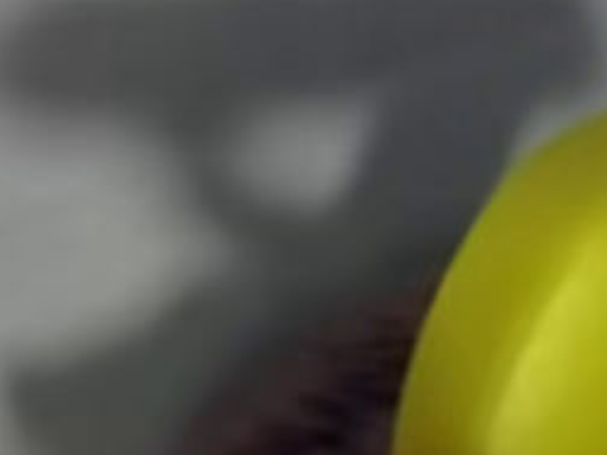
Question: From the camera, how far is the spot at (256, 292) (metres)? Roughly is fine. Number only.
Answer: 0.24

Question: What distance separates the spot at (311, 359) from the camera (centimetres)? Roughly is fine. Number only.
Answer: 23

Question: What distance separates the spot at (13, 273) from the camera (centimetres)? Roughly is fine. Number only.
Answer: 25

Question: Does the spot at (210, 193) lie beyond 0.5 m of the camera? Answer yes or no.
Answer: No

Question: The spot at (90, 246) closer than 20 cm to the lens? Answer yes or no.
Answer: No

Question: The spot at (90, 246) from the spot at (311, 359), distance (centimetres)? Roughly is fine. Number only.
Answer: 7

